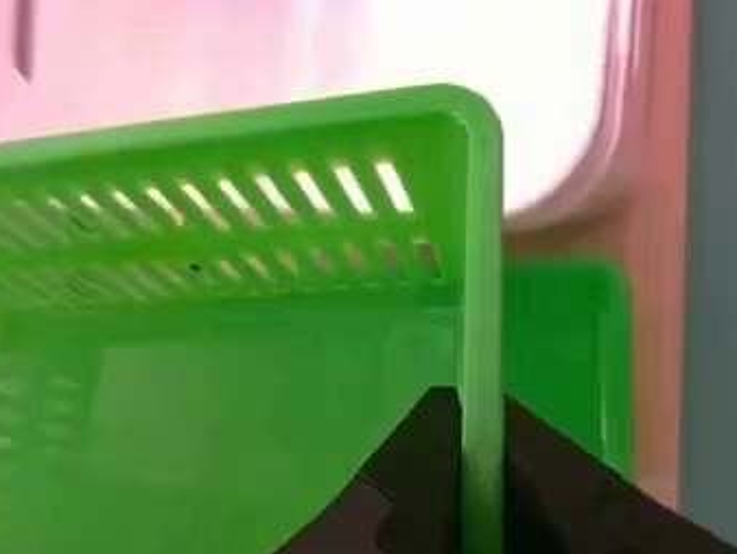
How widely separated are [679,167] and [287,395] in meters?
0.162

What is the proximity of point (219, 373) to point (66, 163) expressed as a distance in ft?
0.207

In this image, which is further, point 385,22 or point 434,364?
point 385,22

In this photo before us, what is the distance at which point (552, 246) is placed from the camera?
0.260 m

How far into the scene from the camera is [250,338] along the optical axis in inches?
6.96

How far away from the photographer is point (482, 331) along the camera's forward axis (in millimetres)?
94

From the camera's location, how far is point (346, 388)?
6.50 inches

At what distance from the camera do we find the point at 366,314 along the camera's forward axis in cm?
16.9

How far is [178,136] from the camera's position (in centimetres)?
12.9

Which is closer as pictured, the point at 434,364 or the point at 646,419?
the point at 434,364

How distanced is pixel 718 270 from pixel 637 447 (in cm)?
8.0

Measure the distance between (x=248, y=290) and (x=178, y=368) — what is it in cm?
2.7

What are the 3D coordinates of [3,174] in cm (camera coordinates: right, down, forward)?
(-7.2, -2.0, 14.2)

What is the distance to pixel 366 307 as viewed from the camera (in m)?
0.170

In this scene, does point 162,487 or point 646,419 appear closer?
point 162,487

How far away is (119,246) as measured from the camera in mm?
165

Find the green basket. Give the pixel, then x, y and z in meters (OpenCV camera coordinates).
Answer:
(571, 362), at (0.072, 0.030, 0.245)

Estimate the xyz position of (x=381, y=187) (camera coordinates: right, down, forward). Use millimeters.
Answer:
(3, -17, 135)
